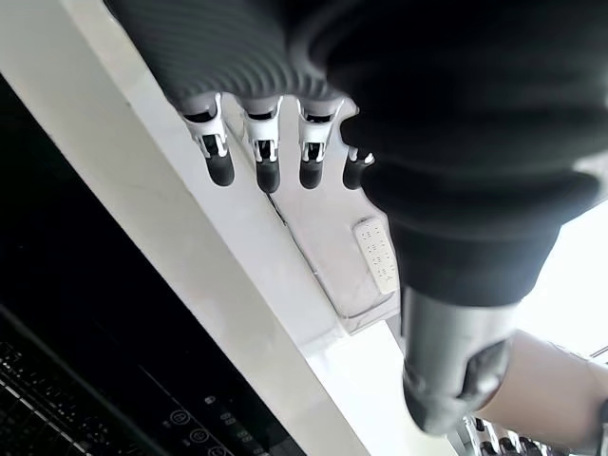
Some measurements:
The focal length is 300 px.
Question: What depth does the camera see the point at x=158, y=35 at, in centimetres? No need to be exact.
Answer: Estimated at 6 centimetres.

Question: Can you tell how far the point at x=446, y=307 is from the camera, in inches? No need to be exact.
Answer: 3 inches, roughly.

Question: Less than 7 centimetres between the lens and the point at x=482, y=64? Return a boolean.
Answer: true

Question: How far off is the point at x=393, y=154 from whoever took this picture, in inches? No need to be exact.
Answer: Maybe 2 inches.

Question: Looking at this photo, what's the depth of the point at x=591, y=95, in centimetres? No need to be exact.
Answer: Depth: 5 centimetres.

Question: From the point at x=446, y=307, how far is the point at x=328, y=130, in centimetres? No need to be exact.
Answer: It's about 10 centimetres.

